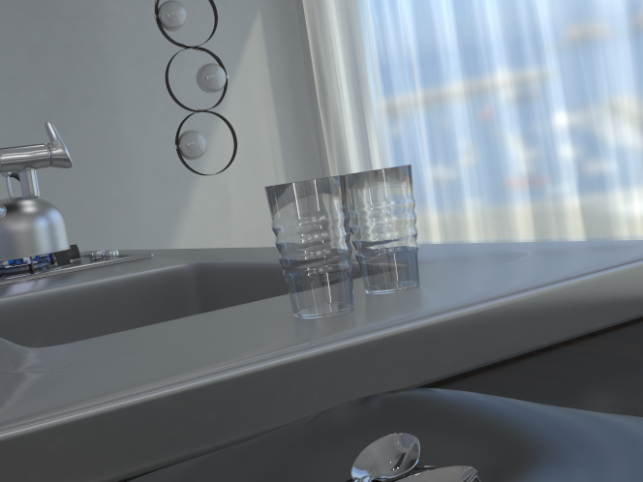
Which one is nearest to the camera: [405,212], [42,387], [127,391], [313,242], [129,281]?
[127,391]

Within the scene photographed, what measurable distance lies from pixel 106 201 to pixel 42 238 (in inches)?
123

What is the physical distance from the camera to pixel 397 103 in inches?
186

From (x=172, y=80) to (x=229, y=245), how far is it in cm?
106

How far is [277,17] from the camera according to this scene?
216 inches

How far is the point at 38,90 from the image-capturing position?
15.4 feet

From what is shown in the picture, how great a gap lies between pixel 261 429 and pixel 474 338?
8.0 inches

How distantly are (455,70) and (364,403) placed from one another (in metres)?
3.95

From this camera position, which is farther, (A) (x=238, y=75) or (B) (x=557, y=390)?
(A) (x=238, y=75)

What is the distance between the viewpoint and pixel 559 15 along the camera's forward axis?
364 centimetres

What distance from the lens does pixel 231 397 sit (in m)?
0.60

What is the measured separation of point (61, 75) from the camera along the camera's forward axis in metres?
4.76

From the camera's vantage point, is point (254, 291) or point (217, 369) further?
point (254, 291)

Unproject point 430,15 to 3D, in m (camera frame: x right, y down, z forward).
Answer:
(0.56, -1.16, 4.40)

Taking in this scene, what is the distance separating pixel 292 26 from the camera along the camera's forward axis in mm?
5547

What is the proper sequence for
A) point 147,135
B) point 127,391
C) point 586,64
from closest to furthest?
1. point 127,391
2. point 586,64
3. point 147,135

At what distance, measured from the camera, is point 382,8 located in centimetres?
468

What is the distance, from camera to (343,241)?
742mm

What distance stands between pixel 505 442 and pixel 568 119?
136 inches

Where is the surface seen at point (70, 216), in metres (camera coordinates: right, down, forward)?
(-1.41, -0.14, 4.77)

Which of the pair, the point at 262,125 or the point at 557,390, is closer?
the point at 557,390

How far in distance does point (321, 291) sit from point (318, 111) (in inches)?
189

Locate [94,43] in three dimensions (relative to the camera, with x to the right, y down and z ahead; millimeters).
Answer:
(-1305, -1138, 4857)
